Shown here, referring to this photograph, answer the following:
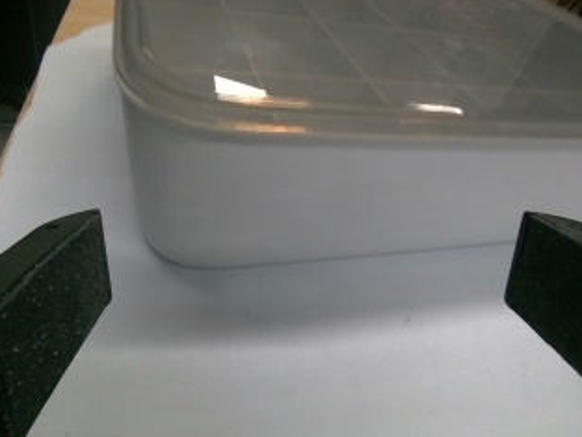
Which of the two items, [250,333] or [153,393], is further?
[250,333]

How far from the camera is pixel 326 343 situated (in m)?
0.165

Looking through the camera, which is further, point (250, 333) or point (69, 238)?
point (250, 333)

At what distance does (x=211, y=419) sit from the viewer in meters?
0.135

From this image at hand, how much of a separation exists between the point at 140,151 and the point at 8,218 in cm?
8.9

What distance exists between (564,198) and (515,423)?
0.108 m

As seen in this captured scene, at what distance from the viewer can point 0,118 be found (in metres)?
1.248

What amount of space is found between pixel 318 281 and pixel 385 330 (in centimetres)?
3.5

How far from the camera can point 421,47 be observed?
0.275 meters

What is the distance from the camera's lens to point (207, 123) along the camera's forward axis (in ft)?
0.381

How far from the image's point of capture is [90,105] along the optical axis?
0.244 metres

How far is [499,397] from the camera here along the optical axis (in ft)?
0.542

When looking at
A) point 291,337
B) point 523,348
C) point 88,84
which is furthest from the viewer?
point 88,84

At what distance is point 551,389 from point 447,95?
0.495ft

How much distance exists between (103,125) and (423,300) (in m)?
0.201

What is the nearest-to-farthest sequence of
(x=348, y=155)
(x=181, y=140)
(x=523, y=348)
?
(x=181, y=140), (x=348, y=155), (x=523, y=348)

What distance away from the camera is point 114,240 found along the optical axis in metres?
0.176

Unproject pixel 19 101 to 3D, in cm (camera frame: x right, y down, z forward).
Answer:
(-87.3, -37.7, 122.7)

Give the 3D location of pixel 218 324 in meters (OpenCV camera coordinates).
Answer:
(-0.029, 0.042, 0.159)

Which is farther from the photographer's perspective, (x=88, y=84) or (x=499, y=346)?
(x=88, y=84)

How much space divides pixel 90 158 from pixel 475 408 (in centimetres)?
21.4

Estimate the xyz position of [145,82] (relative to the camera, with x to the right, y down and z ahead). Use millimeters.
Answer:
(-44, -41, 119)

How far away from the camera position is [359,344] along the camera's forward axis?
168 mm
